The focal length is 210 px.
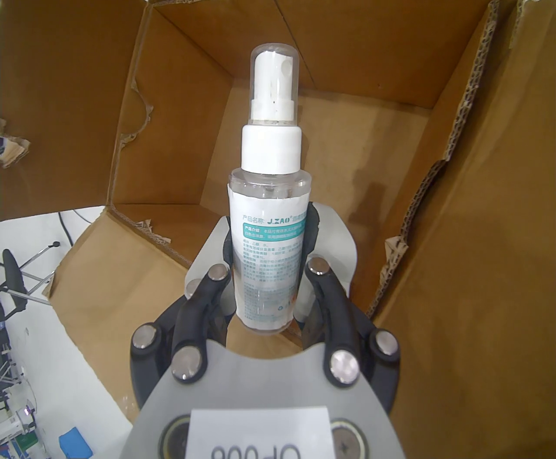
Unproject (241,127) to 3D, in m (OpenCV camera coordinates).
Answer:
(-0.048, -0.153, 0.329)

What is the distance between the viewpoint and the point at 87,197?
0.222m

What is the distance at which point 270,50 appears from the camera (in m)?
0.081

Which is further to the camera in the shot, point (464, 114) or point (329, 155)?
point (329, 155)

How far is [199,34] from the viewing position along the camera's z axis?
22.5cm

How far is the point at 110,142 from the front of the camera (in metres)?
0.217

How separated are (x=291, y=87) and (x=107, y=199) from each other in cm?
25.6

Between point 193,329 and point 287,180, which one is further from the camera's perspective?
point 287,180

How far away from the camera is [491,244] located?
0.233 feet

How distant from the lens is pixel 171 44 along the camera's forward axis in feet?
0.749

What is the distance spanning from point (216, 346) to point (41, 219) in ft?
8.631

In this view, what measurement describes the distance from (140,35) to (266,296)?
281mm

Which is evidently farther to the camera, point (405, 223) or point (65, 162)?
point (65, 162)

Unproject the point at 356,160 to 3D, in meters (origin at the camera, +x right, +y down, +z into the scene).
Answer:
(0.108, -0.079, 0.260)

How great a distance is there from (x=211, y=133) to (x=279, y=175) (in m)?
0.287

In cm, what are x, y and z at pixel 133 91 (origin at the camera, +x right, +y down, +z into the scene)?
(-14.9, -14.3, 21.6)

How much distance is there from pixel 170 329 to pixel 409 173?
240 mm

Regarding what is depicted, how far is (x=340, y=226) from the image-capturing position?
4.03 inches

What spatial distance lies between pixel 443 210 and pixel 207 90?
0.323m

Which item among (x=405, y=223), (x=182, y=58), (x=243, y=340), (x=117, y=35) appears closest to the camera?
(x=405, y=223)

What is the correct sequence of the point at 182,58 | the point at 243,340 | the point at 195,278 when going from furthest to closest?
the point at 182,58, the point at 243,340, the point at 195,278

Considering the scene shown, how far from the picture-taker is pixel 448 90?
0.476ft

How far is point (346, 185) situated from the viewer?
0.877 ft
